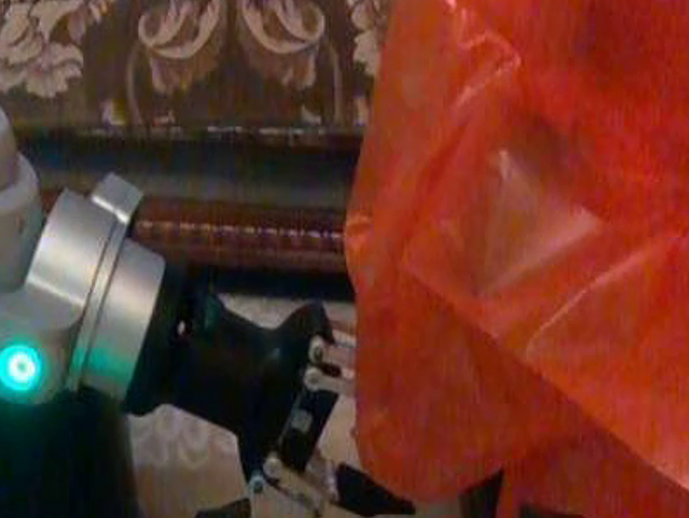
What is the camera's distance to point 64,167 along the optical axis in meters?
1.015

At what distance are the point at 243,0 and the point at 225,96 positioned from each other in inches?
4.24

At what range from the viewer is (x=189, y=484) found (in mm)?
713

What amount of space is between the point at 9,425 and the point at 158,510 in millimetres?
276

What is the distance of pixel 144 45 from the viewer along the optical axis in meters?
0.887

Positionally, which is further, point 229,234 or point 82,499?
point 229,234

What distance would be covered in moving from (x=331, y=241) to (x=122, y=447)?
0.539 metres

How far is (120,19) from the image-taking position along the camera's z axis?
88.5cm

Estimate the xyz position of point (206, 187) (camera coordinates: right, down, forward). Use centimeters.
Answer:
(-24.6, -9.3, 102.4)

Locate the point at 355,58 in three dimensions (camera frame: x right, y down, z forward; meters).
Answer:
(0.017, -0.226, 0.876)

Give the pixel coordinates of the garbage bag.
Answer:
(624, 252)

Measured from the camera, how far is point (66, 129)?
0.919m

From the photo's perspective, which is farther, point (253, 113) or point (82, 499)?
point (253, 113)

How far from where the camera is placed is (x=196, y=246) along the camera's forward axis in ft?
3.391

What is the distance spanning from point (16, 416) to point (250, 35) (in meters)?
0.572

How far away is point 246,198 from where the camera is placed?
3.380ft

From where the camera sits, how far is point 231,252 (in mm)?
1038

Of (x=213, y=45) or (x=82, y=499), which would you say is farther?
(x=213, y=45)
